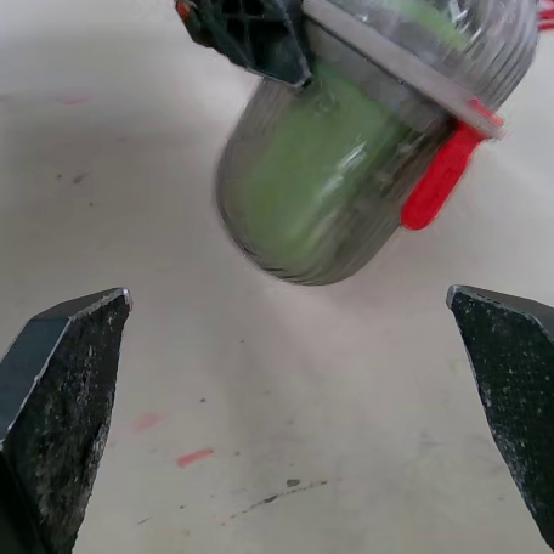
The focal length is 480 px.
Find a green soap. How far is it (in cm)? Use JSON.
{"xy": [334, 135], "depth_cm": 13.2}
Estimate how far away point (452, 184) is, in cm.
13.3
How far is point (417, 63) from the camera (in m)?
0.115
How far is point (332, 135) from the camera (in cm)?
13.2
